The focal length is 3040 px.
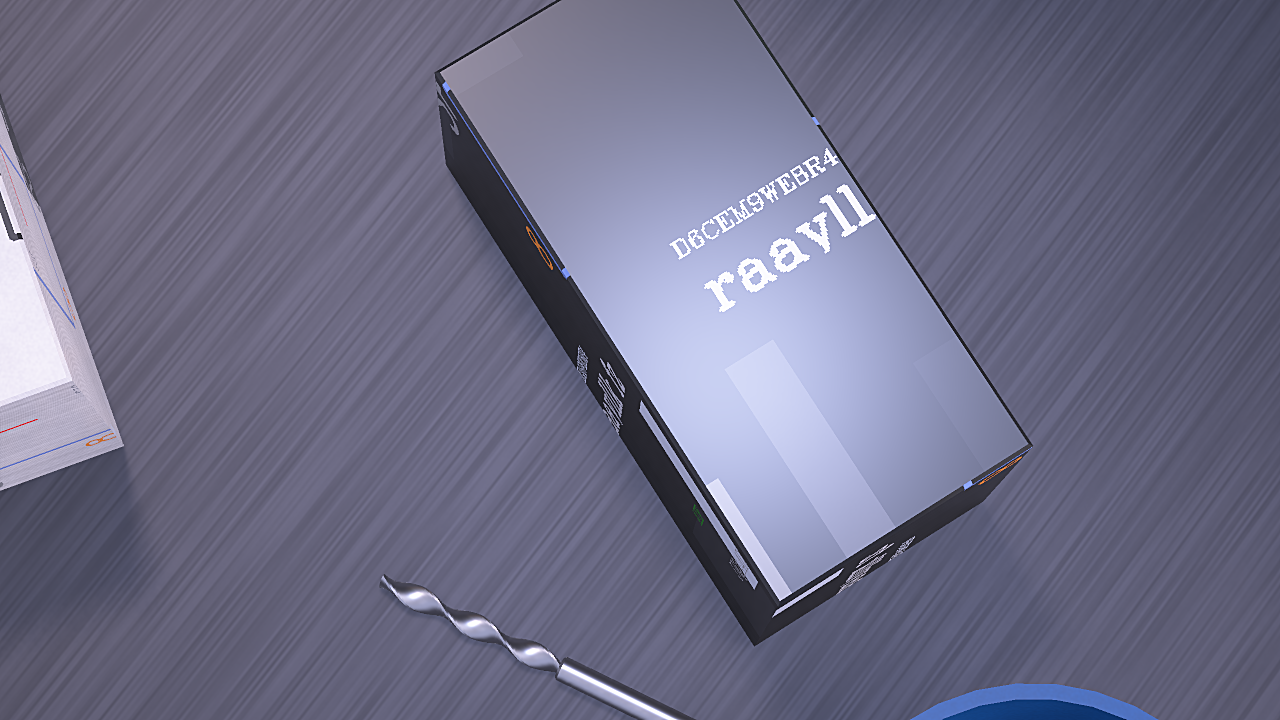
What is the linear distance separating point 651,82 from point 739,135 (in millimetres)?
21

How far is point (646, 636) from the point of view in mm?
658

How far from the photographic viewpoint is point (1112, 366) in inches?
26.50

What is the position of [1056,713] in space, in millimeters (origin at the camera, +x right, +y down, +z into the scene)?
(81, 68, 588)

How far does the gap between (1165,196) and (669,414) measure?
5.87 inches

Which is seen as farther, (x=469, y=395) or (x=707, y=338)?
(x=469, y=395)

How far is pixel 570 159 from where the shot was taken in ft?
1.984

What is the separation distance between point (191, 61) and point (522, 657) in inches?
6.05

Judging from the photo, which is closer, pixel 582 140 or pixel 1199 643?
pixel 582 140

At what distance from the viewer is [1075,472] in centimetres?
66.8

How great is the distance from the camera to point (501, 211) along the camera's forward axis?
2.082 ft

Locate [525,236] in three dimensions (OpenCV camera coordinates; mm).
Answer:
(-23, -25, 622)

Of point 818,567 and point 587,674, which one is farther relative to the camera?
point 587,674

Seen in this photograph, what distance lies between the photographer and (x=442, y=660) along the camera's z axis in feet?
2.151

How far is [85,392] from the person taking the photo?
0.611 metres

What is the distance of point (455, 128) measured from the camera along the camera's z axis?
2.058 feet

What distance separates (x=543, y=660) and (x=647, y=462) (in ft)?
0.159
